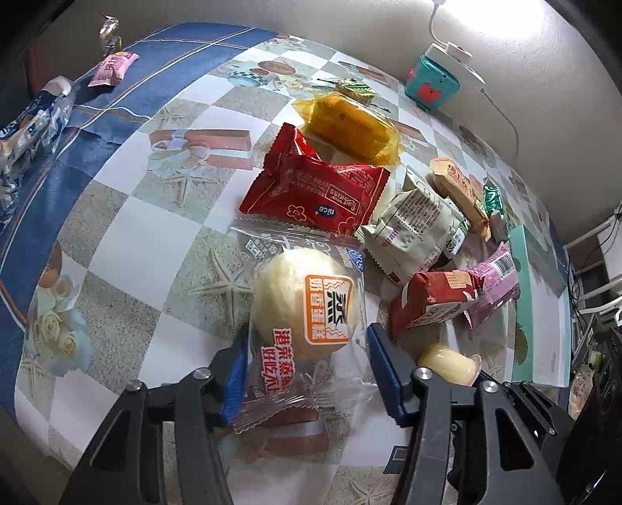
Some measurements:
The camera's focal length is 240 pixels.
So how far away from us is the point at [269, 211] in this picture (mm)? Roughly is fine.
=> ~139 mm
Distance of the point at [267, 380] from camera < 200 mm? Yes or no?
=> Yes
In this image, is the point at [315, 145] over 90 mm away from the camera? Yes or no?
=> Yes
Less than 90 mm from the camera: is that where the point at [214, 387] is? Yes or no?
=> Yes
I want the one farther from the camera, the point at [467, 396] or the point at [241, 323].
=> The point at [241, 323]
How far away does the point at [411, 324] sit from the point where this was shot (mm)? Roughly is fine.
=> ~144 mm
